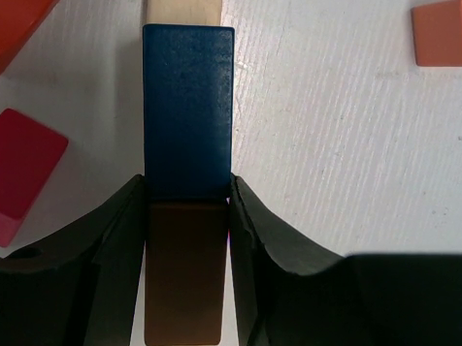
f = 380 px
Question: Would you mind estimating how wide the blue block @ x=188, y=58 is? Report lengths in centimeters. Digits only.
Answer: 2.9

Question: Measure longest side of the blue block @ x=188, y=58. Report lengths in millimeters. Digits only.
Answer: 58

